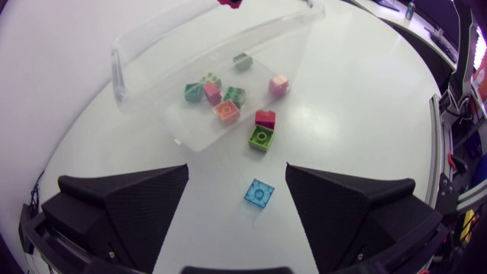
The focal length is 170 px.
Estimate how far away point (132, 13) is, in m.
0.383
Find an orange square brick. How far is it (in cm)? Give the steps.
Pixel: (227, 109)
Edge pixels: (219, 116), (236, 107)
Apparent size = √((236 − 219)² + (116 − 107)²) = 19 px
Physical size ≈ 2.8 cm
Distance from the camera = focal length × physical size / apparent size = 170 × 2.8 / 19 = 25.1 cm
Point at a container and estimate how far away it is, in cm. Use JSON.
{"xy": [200, 40], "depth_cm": 29.5}
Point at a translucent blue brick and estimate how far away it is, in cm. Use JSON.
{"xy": [259, 192], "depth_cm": 22.0}
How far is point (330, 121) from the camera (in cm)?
28.4
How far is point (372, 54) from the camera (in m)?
0.378
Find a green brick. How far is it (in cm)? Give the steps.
Pixel: (261, 137)
Edge pixels: (256, 149), (265, 127)
Apparent size = √((265 − 256)² + (149 − 127)²) = 24 px
Physical size ≈ 3.7 cm
Distance from the camera = focal length × physical size / apparent size = 170 × 3.7 / 24 = 26.2 cm
